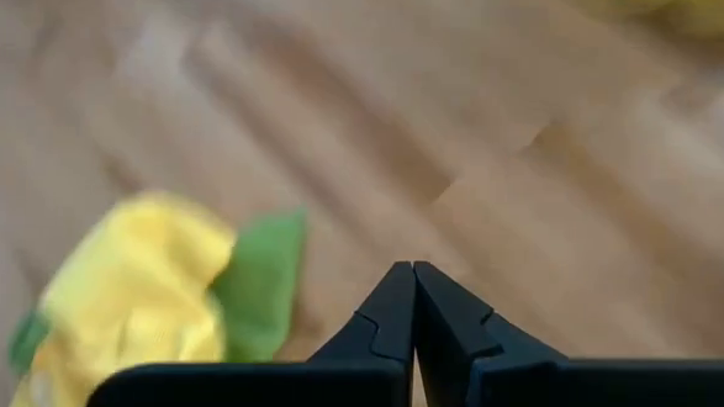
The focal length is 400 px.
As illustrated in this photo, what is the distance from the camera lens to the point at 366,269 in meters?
0.287

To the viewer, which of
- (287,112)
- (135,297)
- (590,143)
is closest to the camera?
(135,297)

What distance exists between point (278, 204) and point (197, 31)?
0.166 metres

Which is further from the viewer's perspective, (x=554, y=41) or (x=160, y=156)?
(x=160, y=156)

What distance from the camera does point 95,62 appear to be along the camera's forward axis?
35.0cm

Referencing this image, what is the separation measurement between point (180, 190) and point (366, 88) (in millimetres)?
165

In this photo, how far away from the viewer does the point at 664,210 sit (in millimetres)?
265

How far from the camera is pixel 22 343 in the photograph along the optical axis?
272mm

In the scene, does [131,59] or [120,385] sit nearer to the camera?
[120,385]

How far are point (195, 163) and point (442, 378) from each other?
0.293 m

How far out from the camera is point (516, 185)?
28.2cm

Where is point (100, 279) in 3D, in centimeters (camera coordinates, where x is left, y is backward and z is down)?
(15.9, -24.9, 4.6)

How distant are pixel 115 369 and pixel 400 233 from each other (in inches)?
7.52

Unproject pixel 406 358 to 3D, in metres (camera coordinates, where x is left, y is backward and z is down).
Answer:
(-0.007, -0.059, 0.023)

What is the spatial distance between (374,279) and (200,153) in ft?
0.554

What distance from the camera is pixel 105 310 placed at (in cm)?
24.3

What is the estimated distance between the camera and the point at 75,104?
34.5 centimetres

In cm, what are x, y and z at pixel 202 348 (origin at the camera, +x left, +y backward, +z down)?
(9.2, -23.4, 8.4)

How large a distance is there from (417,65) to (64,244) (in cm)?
31.1

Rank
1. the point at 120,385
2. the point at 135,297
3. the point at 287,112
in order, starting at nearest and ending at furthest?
the point at 120,385 → the point at 135,297 → the point at 287,112

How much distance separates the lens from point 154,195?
12.61 inches

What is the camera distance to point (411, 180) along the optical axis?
0.293m

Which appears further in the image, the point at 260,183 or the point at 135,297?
the point at 260,183
